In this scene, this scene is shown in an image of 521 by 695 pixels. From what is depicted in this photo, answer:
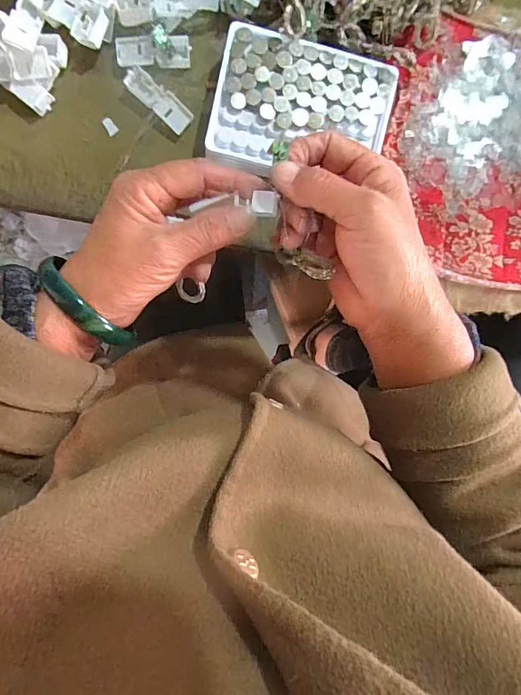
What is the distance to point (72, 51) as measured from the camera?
315 millimetres

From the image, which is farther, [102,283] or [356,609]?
[102,283]

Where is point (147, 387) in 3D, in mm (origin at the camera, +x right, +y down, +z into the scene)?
(-108, 38, 394)

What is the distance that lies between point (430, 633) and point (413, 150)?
31.8 centimetres

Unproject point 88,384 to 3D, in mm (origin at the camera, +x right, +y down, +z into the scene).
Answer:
(-107, 23, 256)

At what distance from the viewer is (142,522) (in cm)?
19.5

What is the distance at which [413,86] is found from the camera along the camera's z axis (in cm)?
31.7

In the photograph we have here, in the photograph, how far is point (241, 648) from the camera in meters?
0.152

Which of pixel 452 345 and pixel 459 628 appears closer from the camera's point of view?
pixel 459 628

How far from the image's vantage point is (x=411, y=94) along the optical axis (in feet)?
1.041

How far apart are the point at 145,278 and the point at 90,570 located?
0.146 m

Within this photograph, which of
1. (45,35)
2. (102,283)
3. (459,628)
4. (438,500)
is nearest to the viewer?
(459,628)

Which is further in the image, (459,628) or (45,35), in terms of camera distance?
(45,35)

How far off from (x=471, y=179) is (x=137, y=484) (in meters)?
0.332

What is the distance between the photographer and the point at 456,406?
0.236 meters

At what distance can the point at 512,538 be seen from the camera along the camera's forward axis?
25.6 centimetres

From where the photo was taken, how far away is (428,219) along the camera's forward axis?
0.333 meters

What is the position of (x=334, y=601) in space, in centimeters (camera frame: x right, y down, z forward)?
(3.2, 11.0, 17.7)

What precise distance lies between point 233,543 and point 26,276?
190 mm

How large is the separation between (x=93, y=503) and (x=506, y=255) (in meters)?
0.348

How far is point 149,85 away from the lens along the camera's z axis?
1.045ft

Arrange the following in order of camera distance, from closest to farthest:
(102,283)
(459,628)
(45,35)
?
1. (459,628)
2. (102,283)
3. (45,35)

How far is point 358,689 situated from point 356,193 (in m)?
0.201
